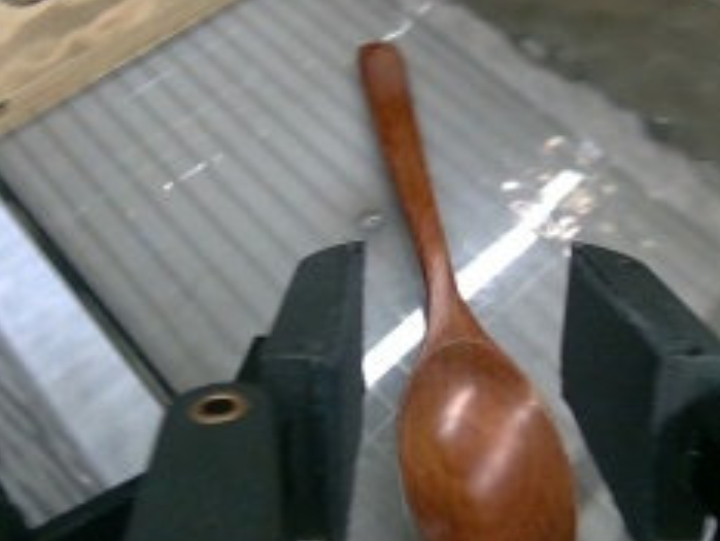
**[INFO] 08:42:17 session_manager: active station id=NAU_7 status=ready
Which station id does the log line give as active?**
The active station id is NAU_7.

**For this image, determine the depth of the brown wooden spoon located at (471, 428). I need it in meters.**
0.166

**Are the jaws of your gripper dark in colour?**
Yes, your gripper's jaws are dark.

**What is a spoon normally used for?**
Eating, stirring or serving food.

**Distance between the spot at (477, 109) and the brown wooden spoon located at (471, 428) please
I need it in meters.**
0.116

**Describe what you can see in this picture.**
A glossy brown wooden spoon lies between two dark gripper jaws, on a clear, shiny surface with grey stripes showing beneath it.

